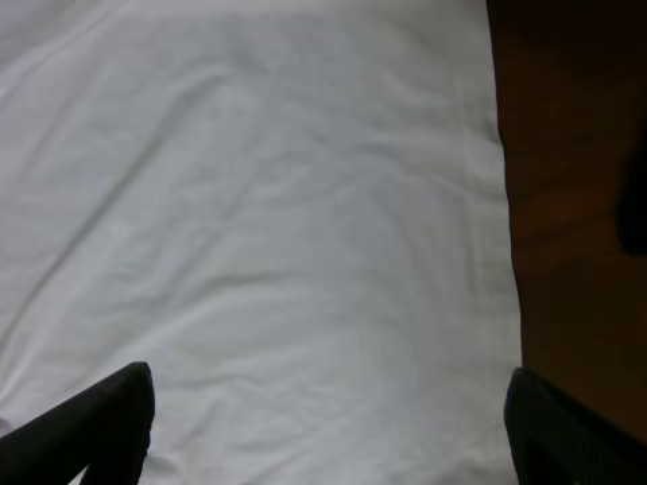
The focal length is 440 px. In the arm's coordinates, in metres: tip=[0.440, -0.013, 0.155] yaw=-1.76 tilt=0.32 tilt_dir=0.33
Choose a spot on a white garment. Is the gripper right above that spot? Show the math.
White garment: at (204, 170)
Going straight down, the gripper lands at: (378, 259)
Offset right in the picture ≈ -0.106 m
Offset up in the picture ≈ 0.051 m
Picture right, in the arm's axes = (cos(yaw), sin(yaw)) = (cos(-1.76), sin(-1.76)) = (-0.188, -0.982)
Picture up, in the arm's axes = (-sin(yaw), cos(yaw)) = (0.982, -0.188)
Move = offset right × picture right + offset up × picture up = -0.106 × (-0.188, -0.982) + 0.051 × (0.982, -0.188) = (0.070, 0.095) m
Goal = tip + move = (0.440, -0.013) + (0.070, 0.095) = (0.510, 0.082) m
Distance to move = √(0.070² + 0.095²) = 0.118 m
Lined up (within 0.02 m)? 0.118 ≥ 0.02, so no
